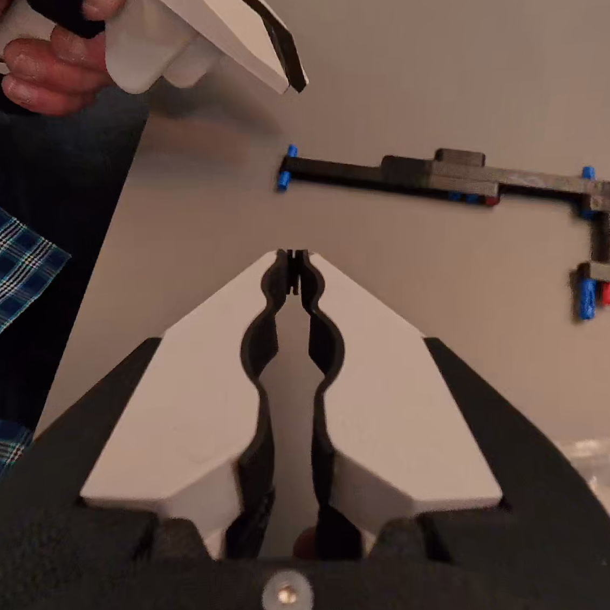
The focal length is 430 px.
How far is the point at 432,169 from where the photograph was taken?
20.4cm

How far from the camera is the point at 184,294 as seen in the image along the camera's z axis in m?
0.200

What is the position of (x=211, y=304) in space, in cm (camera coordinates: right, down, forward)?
(-2.3, 0.0, 10.4)

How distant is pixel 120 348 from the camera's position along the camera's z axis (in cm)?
19.3

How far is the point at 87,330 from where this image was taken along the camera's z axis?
0.644 feet

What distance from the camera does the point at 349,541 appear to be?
0.160 meters

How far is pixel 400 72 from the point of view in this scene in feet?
0.770

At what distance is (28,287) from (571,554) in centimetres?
29.4

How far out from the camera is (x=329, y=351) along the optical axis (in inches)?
4.01

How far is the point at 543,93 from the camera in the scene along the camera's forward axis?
8.75 inches

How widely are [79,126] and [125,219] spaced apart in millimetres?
138

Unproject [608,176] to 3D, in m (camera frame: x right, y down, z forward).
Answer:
(0.139, -0.059, 0.203)

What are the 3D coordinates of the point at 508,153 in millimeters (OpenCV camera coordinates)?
(98, -74, 212)

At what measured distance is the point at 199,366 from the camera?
0.086 meters
